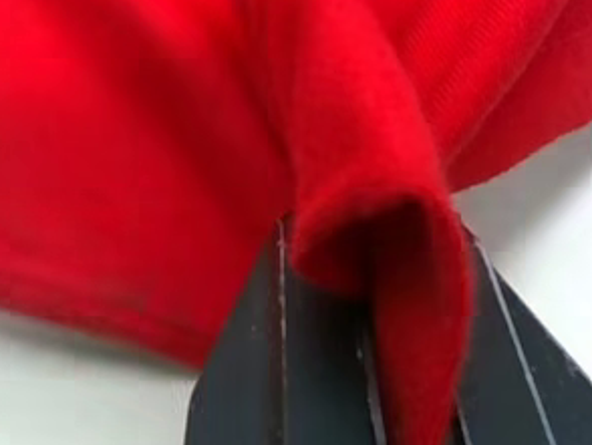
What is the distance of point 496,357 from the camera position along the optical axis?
0.216 feet

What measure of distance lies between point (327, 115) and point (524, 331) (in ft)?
0.082

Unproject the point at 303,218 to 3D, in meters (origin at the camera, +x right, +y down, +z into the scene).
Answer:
(0.001, 0.000, 0.070)

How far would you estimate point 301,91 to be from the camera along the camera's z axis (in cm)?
7.5

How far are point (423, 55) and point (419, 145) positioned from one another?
0.025 m

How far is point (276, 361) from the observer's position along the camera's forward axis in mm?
65

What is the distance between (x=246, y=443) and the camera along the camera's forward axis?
6.1 cm

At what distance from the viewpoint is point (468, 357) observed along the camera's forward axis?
2.57 inches

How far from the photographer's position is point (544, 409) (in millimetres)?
63

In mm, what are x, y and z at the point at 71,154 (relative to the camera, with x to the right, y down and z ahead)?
(-37, -11, 129)

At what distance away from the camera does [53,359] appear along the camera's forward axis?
0.416 ft

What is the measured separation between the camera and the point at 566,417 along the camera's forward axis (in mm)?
63

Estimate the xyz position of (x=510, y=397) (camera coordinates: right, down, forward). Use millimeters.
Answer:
(17, 13, 63)

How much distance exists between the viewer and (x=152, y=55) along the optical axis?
129mm

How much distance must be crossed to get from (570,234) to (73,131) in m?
0.081

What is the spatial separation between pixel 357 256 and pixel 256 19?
4.7 centimetres
